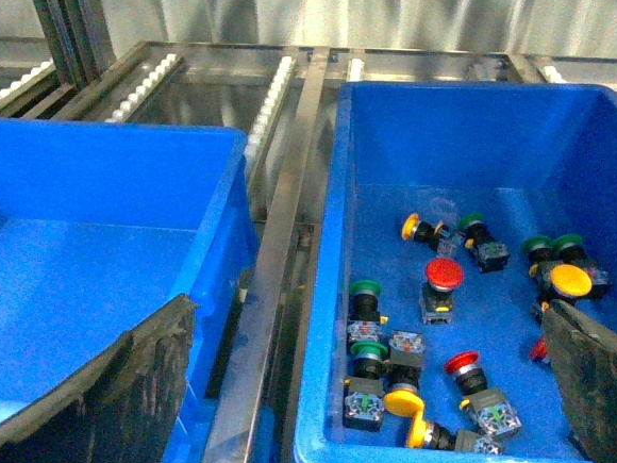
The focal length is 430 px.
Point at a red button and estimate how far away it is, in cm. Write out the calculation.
Pixel: (444, 273)
Edge pixels: (426, 274), (463, 274)
Size in pixels = 463 - 426 = 37 px
Real size: about 4.2 cm
Depth = focal length * real size / size in pixels = 430 * 4.2 / 37 = 48.8 cm
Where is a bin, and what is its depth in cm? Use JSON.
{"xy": [333, 275], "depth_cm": 33.9}
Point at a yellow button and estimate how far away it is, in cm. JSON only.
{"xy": [414, 228], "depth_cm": 59.2}
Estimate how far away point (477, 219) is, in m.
0.59
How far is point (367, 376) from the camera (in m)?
0.41
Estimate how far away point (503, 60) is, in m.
0.96
